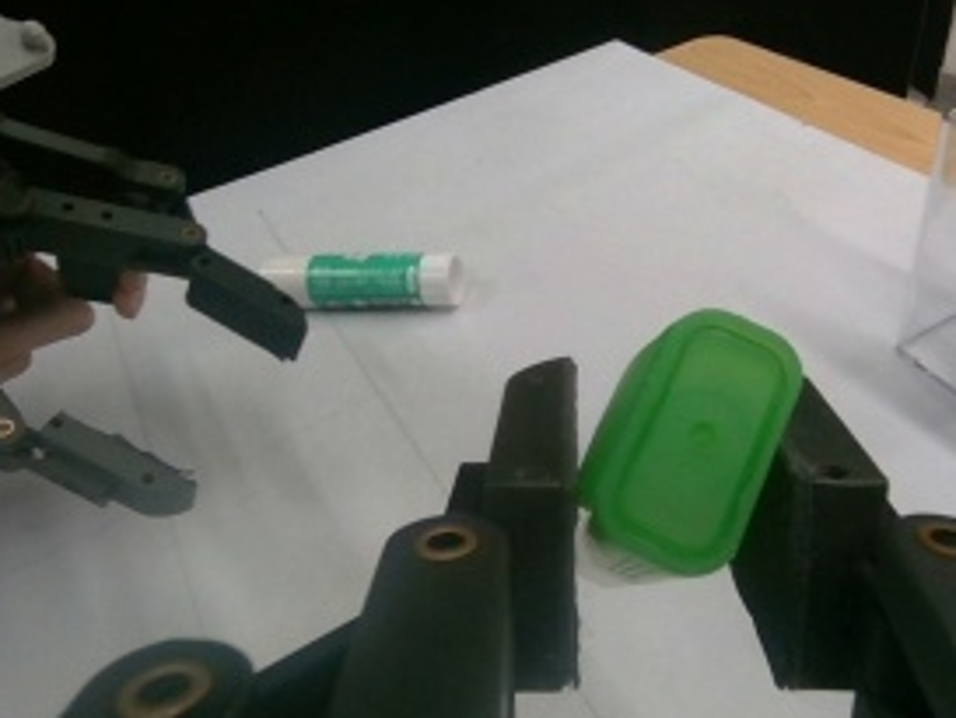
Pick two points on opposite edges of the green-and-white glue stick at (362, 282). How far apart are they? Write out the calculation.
Physical size ≈ 2.6 cm
Edges: (362, 253), (362, 309)
Size in pixels = 309 - 253 = 56 px
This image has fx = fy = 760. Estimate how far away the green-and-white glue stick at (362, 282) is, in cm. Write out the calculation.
Distance from the camera = focal length × physical size / size in pixels = 760 × 2.6 / 56 = 35.3 cm
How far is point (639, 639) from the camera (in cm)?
23.2
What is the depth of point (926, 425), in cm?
27.8
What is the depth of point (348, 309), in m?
0.37
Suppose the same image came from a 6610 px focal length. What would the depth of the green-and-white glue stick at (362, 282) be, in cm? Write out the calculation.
Distance from the camera = focal length × physical size / size in pixels = 6610 × 2.6 / 56 = 306.9 cm
